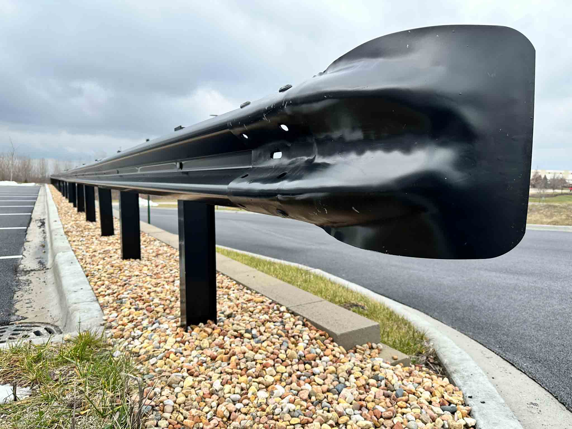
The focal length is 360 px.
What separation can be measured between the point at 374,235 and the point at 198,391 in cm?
138

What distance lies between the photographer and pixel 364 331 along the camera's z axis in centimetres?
256

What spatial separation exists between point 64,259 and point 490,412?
4.65m

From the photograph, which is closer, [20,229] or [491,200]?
[491,200]

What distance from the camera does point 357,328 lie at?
2.54 meters

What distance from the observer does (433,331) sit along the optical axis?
292 cm

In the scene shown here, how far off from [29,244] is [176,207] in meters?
21.4

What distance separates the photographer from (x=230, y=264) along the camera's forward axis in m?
4.67

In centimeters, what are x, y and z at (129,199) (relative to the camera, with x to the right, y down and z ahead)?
(-217, -21, 503)

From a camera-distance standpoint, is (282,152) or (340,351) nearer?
(282,152)

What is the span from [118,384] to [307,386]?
0.95 metres

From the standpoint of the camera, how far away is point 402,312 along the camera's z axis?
3475 millimetres

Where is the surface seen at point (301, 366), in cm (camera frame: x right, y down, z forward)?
(9, 91, 218)

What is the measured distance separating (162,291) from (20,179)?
238 ft

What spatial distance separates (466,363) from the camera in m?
2.34

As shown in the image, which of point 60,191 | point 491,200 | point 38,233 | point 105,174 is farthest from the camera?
point 60,191

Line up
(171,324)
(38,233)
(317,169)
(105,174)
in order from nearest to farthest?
(317,169) → (171,324) → (105,174) → (38,233)

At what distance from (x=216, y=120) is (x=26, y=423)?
5.03ft

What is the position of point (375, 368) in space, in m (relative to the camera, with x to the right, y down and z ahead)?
(0.55, 0.94, 2.23)

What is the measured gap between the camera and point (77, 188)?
35.9ft

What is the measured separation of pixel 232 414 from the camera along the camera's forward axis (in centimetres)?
175

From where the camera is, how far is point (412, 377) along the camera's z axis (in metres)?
2.19

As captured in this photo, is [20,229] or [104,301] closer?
[104,301]
